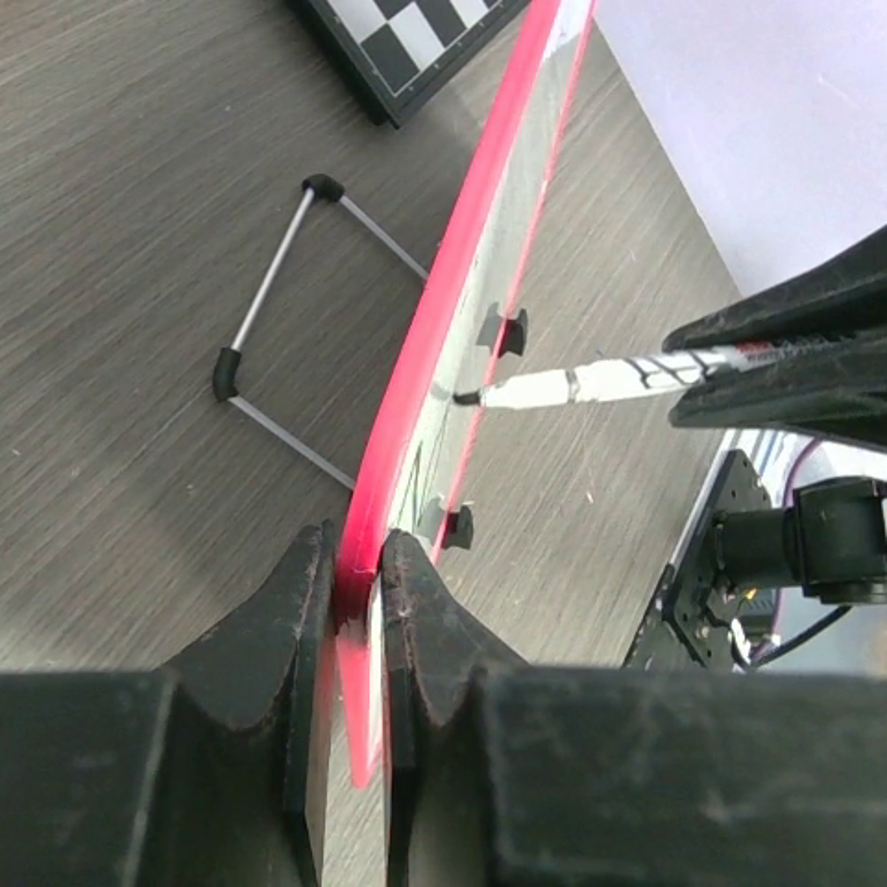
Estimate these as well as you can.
Query: Does reaching the marker at (662, 374) mean moving the hand left or right? Answer in a sentence.
Result: From the hand's current position, the marker at (662, 374) is to the right.
Query: How far does the hand have to reach forward to get level with the marker at (662, 374)? Answer in a sentence.
Result: The forward offset of the marker at (662, 374) from the gripper's fingertips along the tool axis is 0.054m.
